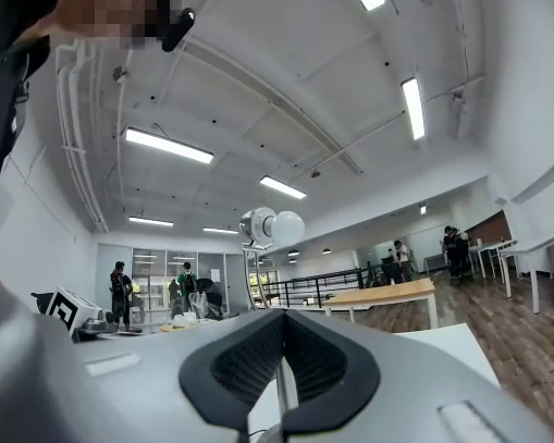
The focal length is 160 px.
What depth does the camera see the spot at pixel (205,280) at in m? 2.02 m
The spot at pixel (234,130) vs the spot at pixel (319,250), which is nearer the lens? the spot at pixel (234,130)
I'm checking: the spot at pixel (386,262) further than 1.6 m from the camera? yes
